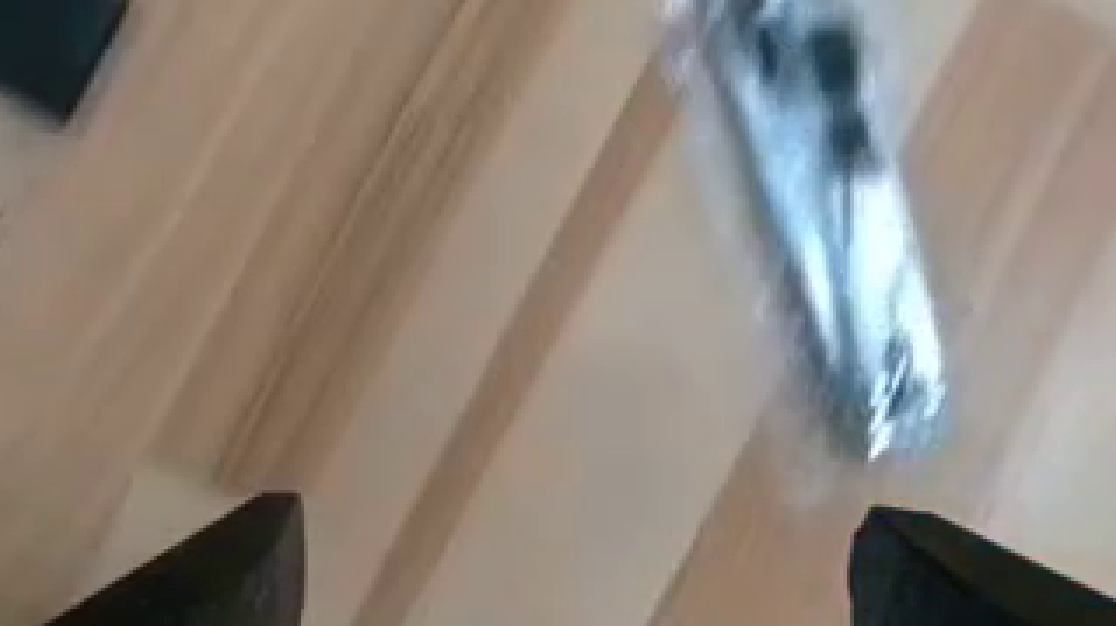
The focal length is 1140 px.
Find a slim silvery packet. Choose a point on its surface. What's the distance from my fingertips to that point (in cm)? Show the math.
Where the fingertips would meet: at (579, 540), depth ≈ 10.9 cm
Slim silvery packet: at (767, 50), depth ≈ 18.5 cm
Forward = object depth - fingertip depth = 18.5 - 10.9 = 7.6 cm
Right of the fingertips ≈ 3.8 cm
Down from the fingertips ≈ -6.7 cm
Straight-line distance = √(forward² + right² + down²) = √(7.6² + 3.8² + (-6.7)²) = 10.8 cm
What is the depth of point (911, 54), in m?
0.187
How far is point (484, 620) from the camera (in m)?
0.189
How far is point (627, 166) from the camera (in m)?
0.187
